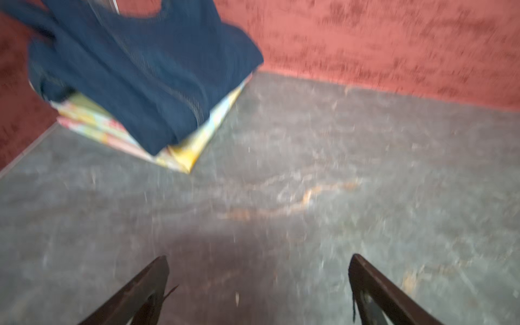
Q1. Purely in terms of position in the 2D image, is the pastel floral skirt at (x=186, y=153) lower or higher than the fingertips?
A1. Higher.

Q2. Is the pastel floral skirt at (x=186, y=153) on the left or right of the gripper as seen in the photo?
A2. Left.

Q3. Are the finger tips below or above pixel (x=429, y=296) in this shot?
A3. Above.

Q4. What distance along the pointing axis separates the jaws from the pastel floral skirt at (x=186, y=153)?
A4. Around 0.120 meters.

